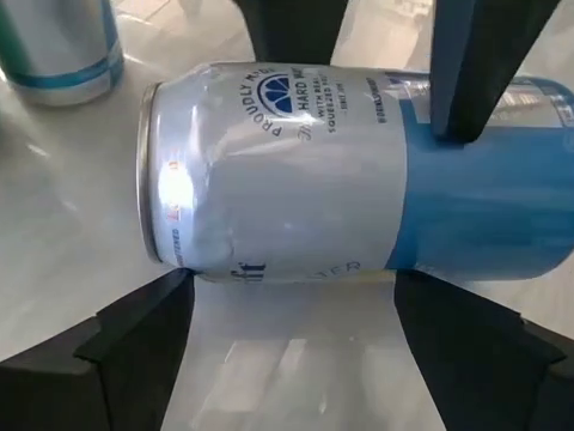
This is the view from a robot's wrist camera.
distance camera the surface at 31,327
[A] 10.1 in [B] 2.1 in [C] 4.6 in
C

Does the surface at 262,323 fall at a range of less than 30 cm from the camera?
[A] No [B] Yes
B

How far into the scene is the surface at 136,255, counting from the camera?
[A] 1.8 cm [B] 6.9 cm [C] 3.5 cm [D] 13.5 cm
D

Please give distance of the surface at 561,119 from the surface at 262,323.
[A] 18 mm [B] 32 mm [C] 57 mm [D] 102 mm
D

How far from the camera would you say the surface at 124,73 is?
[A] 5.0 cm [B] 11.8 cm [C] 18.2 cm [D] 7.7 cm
C

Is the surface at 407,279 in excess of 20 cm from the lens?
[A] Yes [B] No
B

